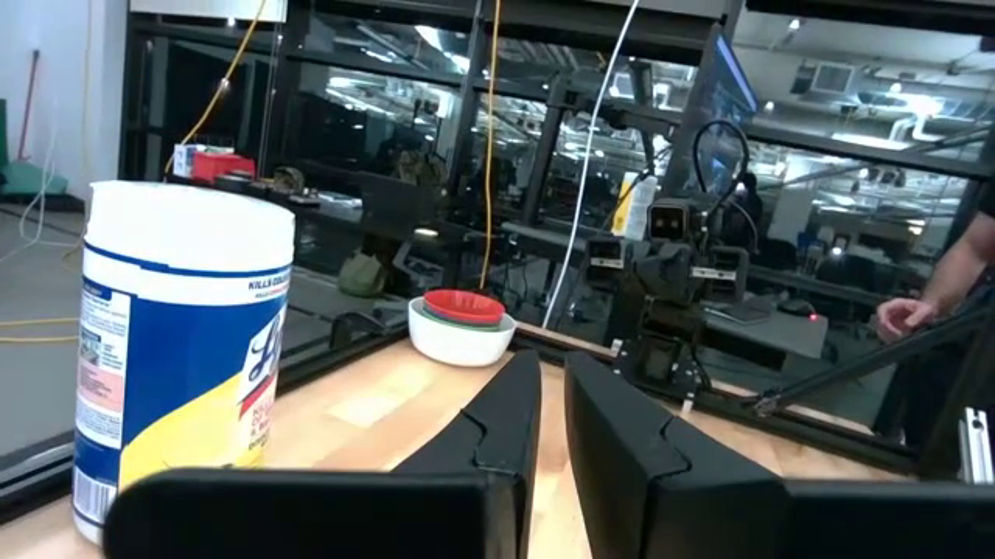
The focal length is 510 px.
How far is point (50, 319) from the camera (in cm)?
234.8
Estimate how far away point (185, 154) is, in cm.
240.2
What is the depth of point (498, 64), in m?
3.638
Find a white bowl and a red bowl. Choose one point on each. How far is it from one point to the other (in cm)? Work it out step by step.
White bowl: pixel (460, 347), depth ≈ 67.9 cm
Red bowl: pixel (457, 305), depth ≈ 75.7 cm
Gap in the image plane ≈ 5.5 cm
Depth gap = 75.7 − 67.9 = 7.8 cm
Total distance = √(gap in the image plane² + depth gap²) = √(5.5² + 7.8²) = 9.5 cm
